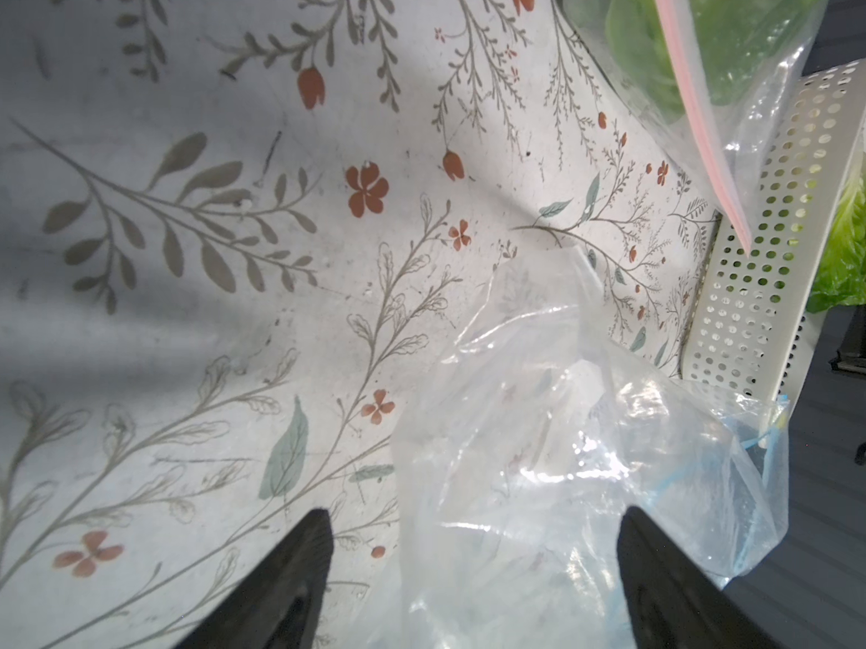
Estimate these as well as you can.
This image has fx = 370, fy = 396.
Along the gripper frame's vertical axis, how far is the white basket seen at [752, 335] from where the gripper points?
0.077 meters down.
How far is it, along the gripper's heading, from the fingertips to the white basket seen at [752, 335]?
0.228 meters.
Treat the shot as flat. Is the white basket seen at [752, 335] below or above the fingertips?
Above.
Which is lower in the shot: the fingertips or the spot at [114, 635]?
The spot at [114, 635].
